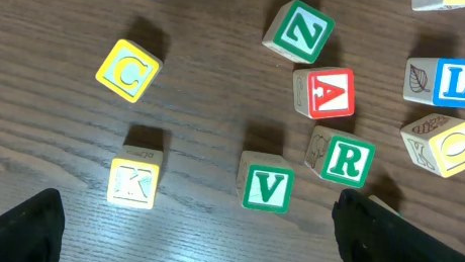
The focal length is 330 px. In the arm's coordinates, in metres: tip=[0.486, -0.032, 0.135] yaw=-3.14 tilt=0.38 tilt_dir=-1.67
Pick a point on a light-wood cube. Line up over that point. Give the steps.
Light-wood cube: at (440, 137)
Spot straight below the gripper: (186, 124)
Error right in the picture ≈ 0.162 m
Error up in the picture ≈ -0.001 m
Picture right, in the arm's axes = (cos(yaw), sin(yaw)) = (cos(-3.14), sin(-3.14)) = (-1.000, -0.002)
Picture up, in the arm's axes = (-sin(yaw), cos(yaw)) = (0.002, -1.000)
Move = error right × picture right + error up × picture up = 0.162 × (-1.000, -0.002) + (-0.001) × (0.002, -1.000) = (-0.162, 0.001) m
Goal = tip + move = (0.486, -0.032) + (-0.162, 0.001) = (0.324, -0.031) m
Distance to move = √((-0.162)² + 0.001²) = 0.162 m
Lined up before the move (within 0.02 m)? 0.162 ≥ 0.02, so no
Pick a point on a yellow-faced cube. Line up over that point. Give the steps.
Yellow-faced cube: at (129, 68)
Spot straight below the gripper: (186, 124)
Error right in the picture ≈ -0.036 m
Error up in the picture ≈ 0.040 m
Picture right, in the arm's axes = (cos(yaw), sin(yaw)) = (cos(-3.14), sin(-3.14)) = (-1.000, -0.002)
Picture up, in the arm's axes = (-sin(yaw), cos(yaw)) = (0.002, -1.000)
Move = error right × picture right + error up × picture up = -0.036 × (-1.000, -0.002) + 0.040 × (0.002, -1.000) = (0.036, -0.040) m
Goal = tip + move = (0.486, -0.032) + (0.036, -0.040) = (0.522, -0.072) m
Distance to move = √(0.036² + (-0.040)²) = 0.054 m
Lined up before the move (within 0.02 m)? 0.054 ≥ 0.02, so no
